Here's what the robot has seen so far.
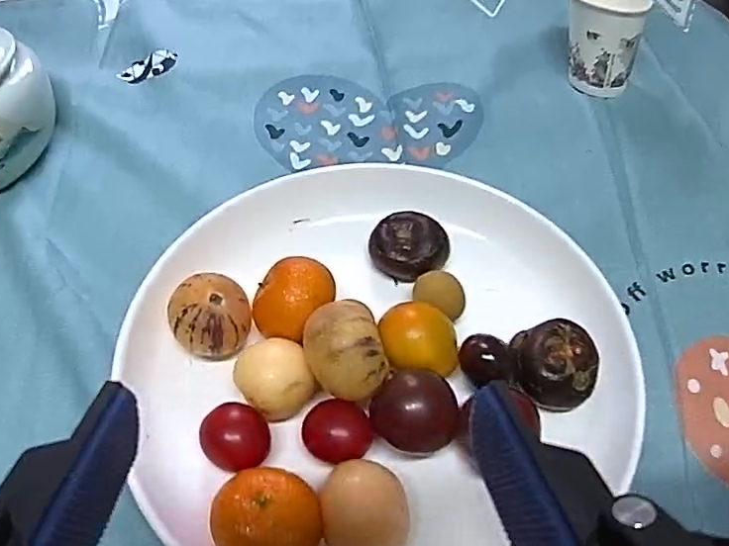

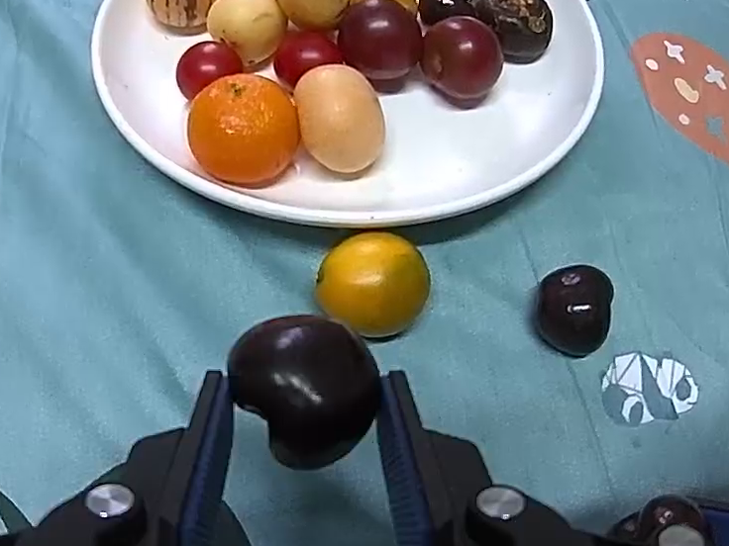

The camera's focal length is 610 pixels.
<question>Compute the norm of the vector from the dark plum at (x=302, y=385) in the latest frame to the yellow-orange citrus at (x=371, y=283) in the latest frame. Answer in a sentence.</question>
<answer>The dark plum at (x=302, y=385) in the latest frame and the yellow-orange citrus at (x=371, y=283) in the latest frame sit about 10.1 centimetres from each other.</answer>
